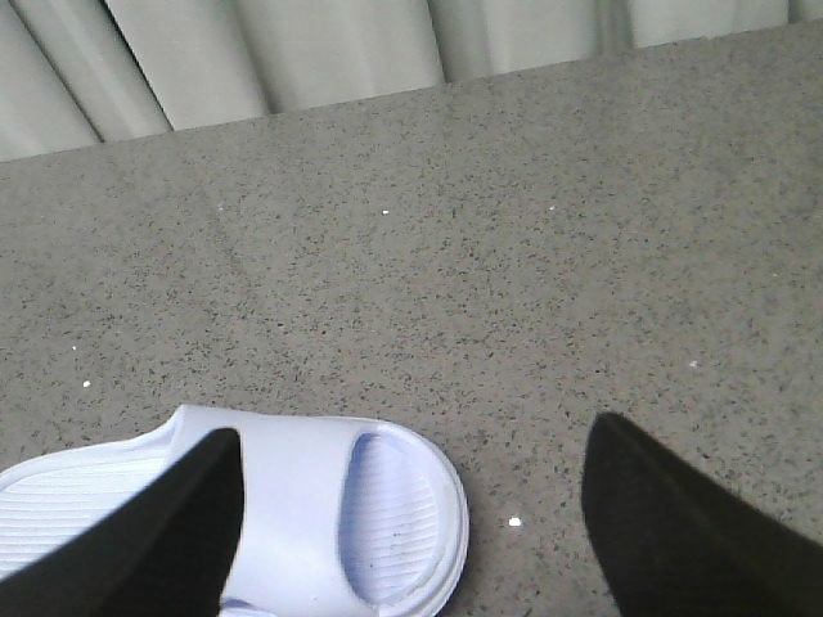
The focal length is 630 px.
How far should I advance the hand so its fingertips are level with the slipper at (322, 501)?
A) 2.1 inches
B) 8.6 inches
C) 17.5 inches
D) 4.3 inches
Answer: D
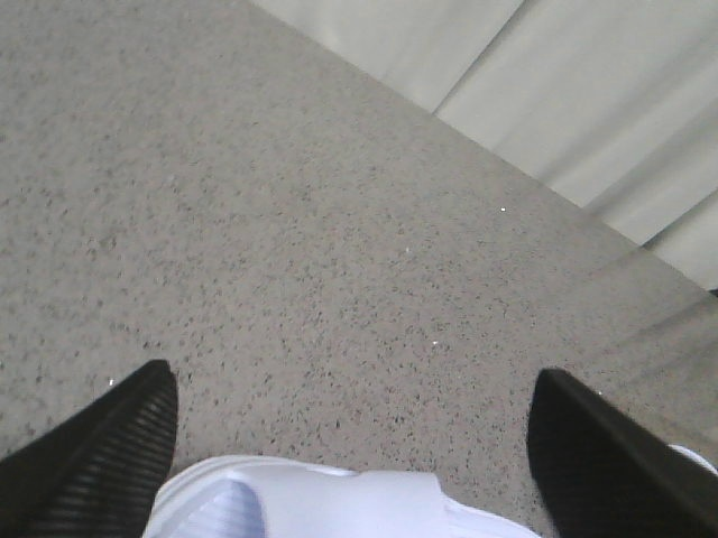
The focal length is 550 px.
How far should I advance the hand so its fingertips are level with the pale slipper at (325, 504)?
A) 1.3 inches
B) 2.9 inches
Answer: B
